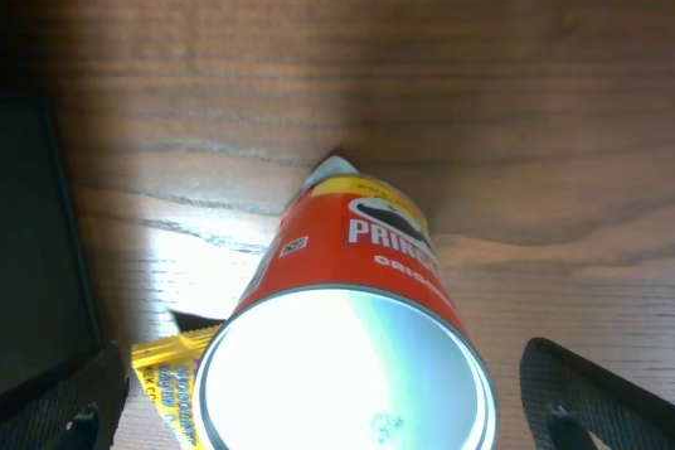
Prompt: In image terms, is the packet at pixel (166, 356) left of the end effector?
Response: yes

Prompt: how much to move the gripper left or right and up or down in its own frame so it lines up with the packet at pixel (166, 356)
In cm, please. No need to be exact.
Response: 7cm left, 7cm down

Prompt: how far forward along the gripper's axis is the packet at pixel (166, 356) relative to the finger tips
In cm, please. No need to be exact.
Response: approx. 8cm

